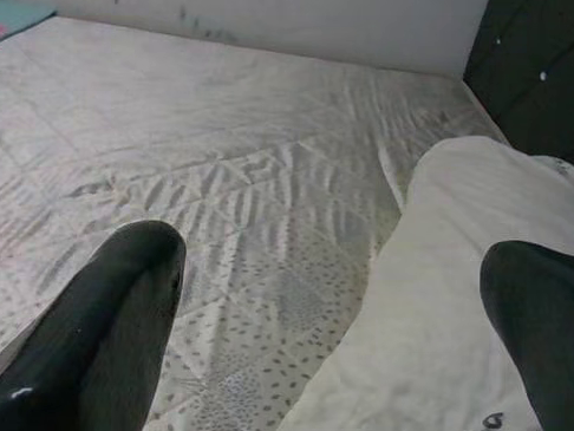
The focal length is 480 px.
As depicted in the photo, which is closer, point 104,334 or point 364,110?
point 104,334

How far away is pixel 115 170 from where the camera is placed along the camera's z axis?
79.9cm

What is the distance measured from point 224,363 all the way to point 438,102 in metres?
0.973

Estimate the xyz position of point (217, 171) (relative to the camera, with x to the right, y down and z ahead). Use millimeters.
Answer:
(-118, -74, 839)

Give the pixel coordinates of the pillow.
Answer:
(489,343)

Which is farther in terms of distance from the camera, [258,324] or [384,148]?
[384,148]

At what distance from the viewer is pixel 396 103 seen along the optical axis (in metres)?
1.204

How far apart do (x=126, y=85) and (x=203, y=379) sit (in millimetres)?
780

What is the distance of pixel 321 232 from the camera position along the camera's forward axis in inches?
29.12

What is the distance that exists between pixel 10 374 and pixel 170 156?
2.708ft

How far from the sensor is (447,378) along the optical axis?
0.400m

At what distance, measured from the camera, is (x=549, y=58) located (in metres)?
0.976

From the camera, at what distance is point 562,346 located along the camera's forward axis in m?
0.073

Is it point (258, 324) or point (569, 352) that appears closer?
point (569, 352)

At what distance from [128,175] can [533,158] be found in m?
0.629

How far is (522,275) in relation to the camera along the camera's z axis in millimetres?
88

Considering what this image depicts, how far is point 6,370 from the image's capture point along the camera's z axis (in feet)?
0.198

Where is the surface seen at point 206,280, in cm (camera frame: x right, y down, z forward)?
(-10.2, 8.4, 61.8)
